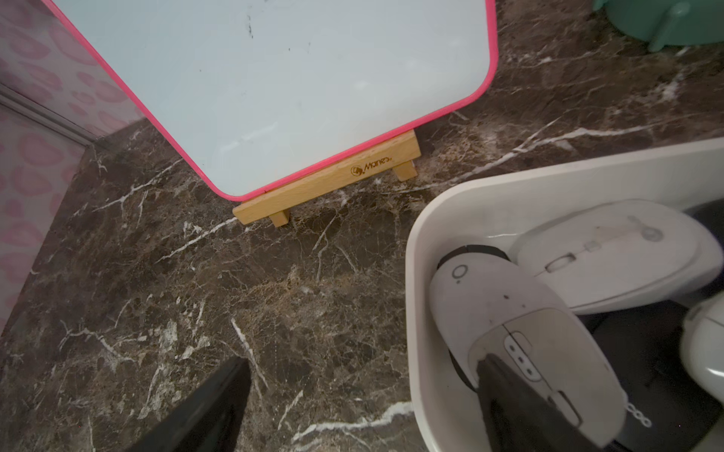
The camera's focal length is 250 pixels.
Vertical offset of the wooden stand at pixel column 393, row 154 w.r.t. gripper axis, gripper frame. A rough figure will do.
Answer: Shift 4 cm up to line up.
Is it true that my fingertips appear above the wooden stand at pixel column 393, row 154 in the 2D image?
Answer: No.
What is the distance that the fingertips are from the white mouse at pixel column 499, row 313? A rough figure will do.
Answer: About 8 cm.
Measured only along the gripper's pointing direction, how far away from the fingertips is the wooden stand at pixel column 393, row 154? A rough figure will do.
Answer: Roughly 16 cm ahead of the tips.
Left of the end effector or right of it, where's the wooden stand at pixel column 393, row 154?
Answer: I'd say right.
